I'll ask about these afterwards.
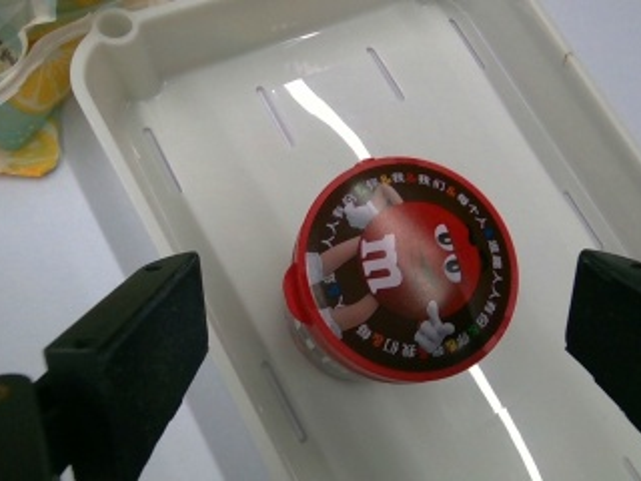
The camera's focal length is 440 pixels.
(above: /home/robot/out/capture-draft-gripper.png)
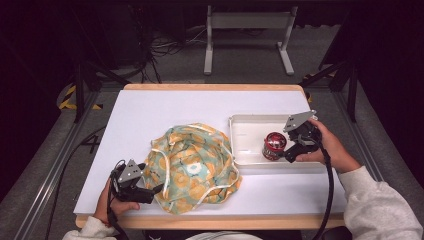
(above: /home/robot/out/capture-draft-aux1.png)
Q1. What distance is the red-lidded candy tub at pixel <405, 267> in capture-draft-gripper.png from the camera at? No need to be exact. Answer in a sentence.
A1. Seen from the camera, the red-lidded candy tub at pixel <405, 267> in capture-draft-gripper.png lies at a depth of 12 cm.

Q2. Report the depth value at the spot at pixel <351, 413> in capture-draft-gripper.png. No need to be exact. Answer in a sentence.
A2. The camera's distance to the spot at pixel <351, 413> in capture-draft-gripper.png comes out to 18 cm.

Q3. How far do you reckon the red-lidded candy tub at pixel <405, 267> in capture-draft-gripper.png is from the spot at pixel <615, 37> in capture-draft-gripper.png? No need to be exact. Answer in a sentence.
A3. The distance from the red-lidded candy tub at pixel <405, 267> in capture-draft-gripper.png to the spot at pixel <615, 37> in capture-draft-gripper.png is 26 cm.

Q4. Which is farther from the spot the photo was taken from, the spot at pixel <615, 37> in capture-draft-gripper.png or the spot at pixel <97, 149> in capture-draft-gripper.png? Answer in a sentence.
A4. Of the two, the spot at pixel <615, 37> in capture-draft-gripper.png and the spot at pixel <97, 149> in capture-draft-gripper.png, the farther is the spot at pixel <615, 37> in capture-draft-gripper.png.

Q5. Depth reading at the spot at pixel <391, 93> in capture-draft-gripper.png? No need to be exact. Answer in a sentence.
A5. The camera sees the spot at pixel <391, 93> in capture-draft-gripper.png at a depth of 22 cm.

